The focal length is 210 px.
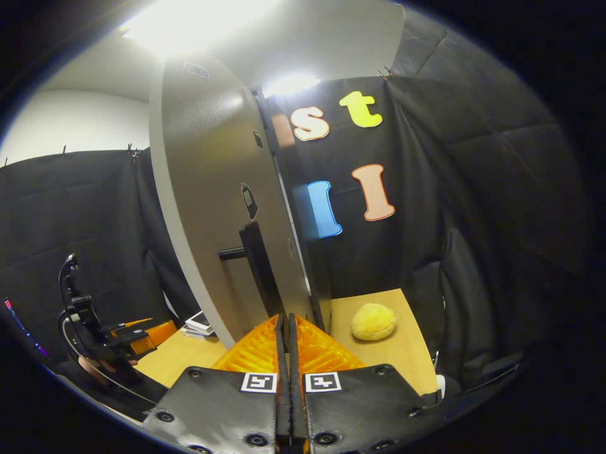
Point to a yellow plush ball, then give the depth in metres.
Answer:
(373,321), 0.602 metres

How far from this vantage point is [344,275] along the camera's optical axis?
1022 mm

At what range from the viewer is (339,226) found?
96.0cm

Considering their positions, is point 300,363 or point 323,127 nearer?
point 300,363

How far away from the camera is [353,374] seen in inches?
2.35

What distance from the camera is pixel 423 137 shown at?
0.735 m

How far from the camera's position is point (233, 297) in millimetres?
131

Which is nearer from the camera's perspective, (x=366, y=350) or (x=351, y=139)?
(x=366, y=350)

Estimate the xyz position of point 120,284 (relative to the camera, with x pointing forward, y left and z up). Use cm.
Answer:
(80.2, 110.7, -40.1)

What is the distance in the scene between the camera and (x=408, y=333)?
0.580 m

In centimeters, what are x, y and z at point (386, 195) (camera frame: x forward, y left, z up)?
(93.8, -42.2, 17.8)

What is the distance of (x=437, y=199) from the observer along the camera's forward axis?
80.9 centimetres

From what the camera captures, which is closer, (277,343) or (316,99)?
(277,343)

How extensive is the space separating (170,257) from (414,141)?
1463 mm

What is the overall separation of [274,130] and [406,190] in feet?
2.588

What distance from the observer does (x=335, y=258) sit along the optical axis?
100.9 centimetres

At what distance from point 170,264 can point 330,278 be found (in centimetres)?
88.5

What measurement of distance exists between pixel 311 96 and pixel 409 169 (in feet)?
2.246
